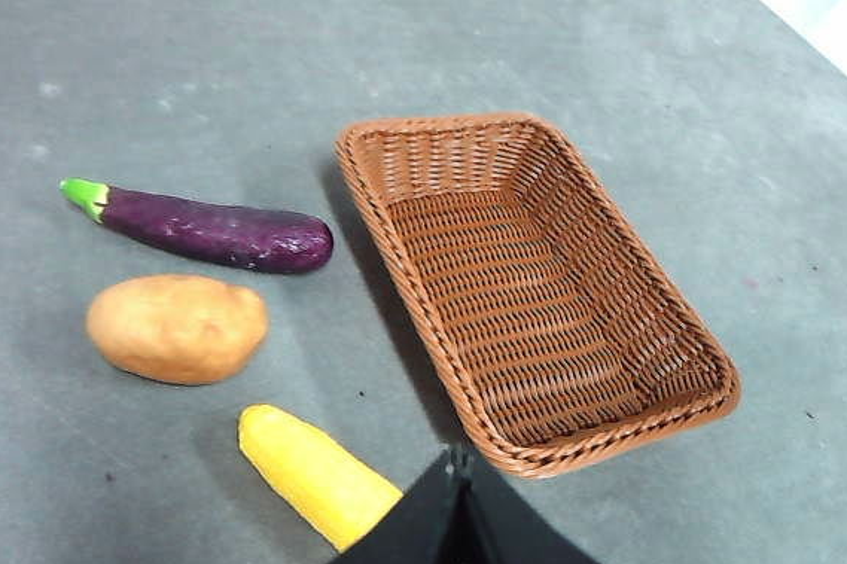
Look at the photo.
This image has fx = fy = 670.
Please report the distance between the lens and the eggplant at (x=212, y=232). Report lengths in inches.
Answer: The eggplant at (x=212, y=232) sits about 17.2 inches away.
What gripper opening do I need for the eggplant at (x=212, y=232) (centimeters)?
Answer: Approximately 3.8 centimeters.
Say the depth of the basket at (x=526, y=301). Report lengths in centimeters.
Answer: About 51.0 centimeters from the camera.
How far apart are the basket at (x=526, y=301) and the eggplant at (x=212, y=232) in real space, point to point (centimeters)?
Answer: My estimate is 22.6 centimeters.
